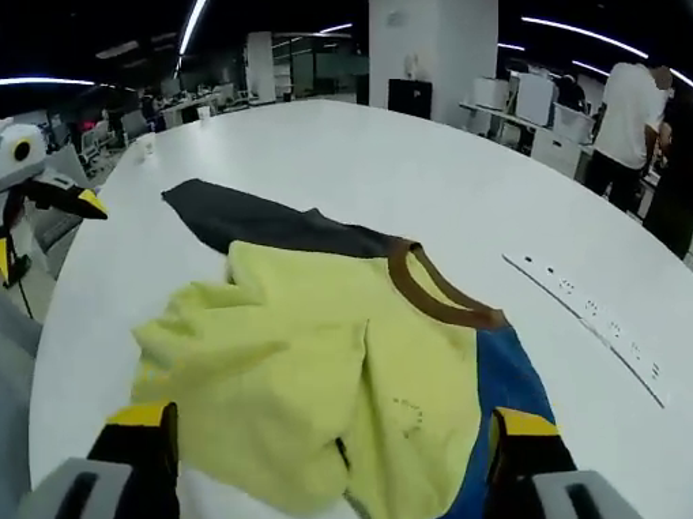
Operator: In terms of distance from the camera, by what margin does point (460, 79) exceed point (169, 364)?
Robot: Around 2.051 m
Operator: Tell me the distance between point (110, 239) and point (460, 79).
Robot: Around 2.905 m
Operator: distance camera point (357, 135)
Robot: Around 0.750 m
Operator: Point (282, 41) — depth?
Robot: Around 4.218 m
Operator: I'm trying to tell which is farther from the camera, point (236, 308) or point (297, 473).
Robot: Point (236, 308)
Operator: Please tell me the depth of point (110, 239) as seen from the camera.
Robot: Around 0.350 m
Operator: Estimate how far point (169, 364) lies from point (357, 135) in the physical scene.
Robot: Around 0.747 m
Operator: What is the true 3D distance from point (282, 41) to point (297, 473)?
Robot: Around 6.046 m
